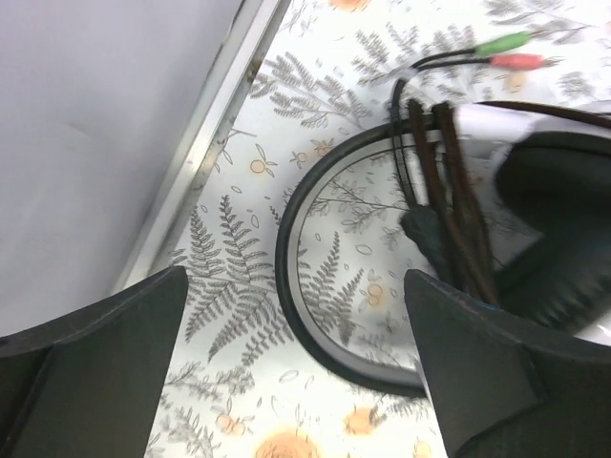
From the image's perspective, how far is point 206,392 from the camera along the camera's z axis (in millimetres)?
232

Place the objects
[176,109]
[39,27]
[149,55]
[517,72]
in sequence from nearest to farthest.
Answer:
[39,27], [149,55], [176,109], [517,72]

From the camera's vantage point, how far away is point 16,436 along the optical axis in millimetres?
65

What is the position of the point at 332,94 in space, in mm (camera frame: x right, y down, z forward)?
(22, -85, 231)

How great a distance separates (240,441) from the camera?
0.233m

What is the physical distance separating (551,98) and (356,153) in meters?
0.140

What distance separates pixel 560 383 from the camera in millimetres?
62

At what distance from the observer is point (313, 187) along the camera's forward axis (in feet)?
0.678

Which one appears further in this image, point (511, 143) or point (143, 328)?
point (511, 143)

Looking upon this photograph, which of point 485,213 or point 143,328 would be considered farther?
point 485,213

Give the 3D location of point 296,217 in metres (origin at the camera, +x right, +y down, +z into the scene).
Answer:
(-0.001, -0.008, 0.206)

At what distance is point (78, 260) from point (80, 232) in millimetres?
18

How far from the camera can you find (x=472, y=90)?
0.772ft

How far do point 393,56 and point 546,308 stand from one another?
0.167 metres

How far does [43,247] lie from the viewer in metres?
0.159

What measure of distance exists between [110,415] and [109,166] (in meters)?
0.125

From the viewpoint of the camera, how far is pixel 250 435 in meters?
0.234

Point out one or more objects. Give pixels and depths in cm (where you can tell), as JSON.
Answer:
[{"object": "thin black cable", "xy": [441, 196]}, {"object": "dark earcup", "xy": [559, 187], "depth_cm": 17.7}]
